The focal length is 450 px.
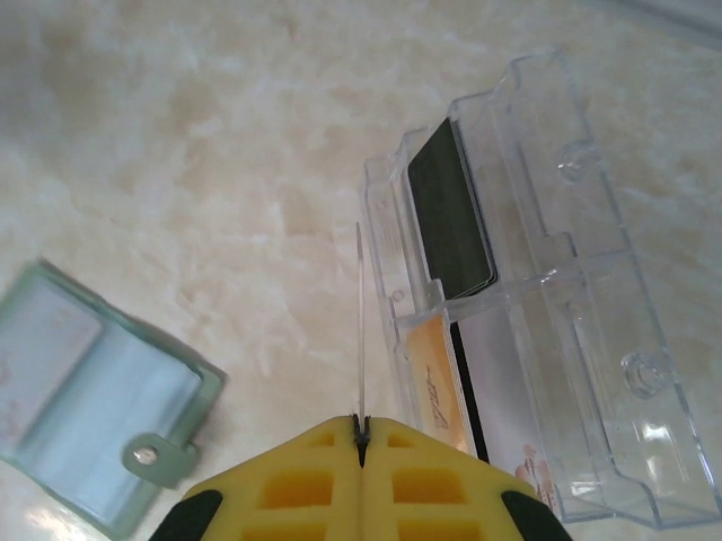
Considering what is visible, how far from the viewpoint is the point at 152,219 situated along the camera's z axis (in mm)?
301

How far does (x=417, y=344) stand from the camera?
24.6cm

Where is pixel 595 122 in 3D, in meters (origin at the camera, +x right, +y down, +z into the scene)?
(0.160, -0.105, 0.301)

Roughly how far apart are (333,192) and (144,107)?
16.0cm

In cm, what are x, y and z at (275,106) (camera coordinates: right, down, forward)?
(-6.2, -12.2, 32.0)

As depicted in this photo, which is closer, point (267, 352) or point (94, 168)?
point (267, 352)

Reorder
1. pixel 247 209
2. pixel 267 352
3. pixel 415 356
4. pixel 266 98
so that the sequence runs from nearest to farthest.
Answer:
pixel 415 356
pixel 267 352
pixel 247 209
pixel 266 98

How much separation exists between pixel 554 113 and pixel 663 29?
11.0 cm

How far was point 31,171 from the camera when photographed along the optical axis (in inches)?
12.49

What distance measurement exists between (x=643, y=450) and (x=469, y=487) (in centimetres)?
23.7

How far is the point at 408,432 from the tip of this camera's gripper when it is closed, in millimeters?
15

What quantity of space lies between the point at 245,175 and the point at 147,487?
0.202 meters

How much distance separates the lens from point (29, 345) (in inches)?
10.74

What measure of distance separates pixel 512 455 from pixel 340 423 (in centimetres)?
12.1

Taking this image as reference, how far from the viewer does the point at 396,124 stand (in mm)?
310

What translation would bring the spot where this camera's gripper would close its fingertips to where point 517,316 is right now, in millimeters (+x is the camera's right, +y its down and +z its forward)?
(69, -17, 104)

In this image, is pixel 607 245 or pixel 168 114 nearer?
pixel 607 245

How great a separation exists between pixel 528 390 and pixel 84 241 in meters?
0.292

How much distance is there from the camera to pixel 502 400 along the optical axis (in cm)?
18.5

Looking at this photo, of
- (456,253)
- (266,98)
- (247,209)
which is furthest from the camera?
(266,98)

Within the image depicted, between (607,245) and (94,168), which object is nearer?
(607,245)

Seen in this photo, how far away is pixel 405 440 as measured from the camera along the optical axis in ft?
0.262

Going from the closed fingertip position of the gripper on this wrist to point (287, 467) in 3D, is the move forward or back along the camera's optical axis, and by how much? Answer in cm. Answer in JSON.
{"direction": "back", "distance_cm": 2.3}

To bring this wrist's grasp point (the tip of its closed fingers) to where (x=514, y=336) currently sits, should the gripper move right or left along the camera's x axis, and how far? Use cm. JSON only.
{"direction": "right", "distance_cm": 6.4}

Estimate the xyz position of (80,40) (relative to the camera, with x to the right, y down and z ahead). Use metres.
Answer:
(-0.222, -0.187, 0.348)

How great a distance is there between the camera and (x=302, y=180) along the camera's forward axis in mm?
302

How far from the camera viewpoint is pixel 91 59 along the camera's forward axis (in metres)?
0.342
